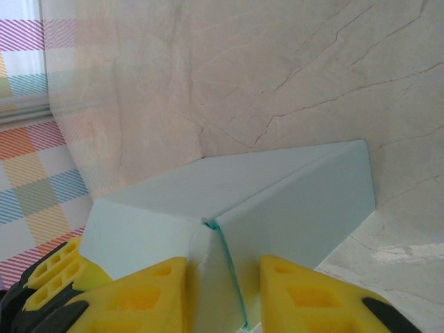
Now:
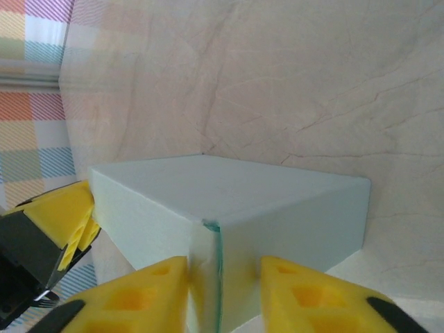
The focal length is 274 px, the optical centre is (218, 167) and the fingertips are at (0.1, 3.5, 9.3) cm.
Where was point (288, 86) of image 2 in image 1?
[254, 50]
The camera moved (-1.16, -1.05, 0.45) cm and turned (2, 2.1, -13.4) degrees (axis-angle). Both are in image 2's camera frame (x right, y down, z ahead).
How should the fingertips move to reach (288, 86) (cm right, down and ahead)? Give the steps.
Match in image 1: (254, 50)
Lens distortion: small
Corrected for the turn = (254, 50) rotated by (-2, -2.1, 13.4) degrees = (268, 72)
Shift in x = 268 - 288 = -20 px
Pixels from centre = 268 - 218 = 50 px
Depth = (focal length * move right - pixels from centre * move ahead) / shift = (274 * (-1.16) - 50 * 0.45) / (-20) = (-317.84 - 22.5) / (-20) = -340.34 / (-20) = 17.0 cm
Right of the camera = (x - centre x) * depth / focal length = (288 - 218) * 17.0 / 274 = 4.3 cm
Down from the camera = (y - centre y) * depth / focal length = (86 - 167) * 17.0 / 274 = -5.0 cm
Offset = (right, down, depth) - fingertips = (4.3, -5.0, 17.0) - (0.1, 3.5, 9.3) = (4.2, -8.5, 7.7) cm
Between the fingers? no
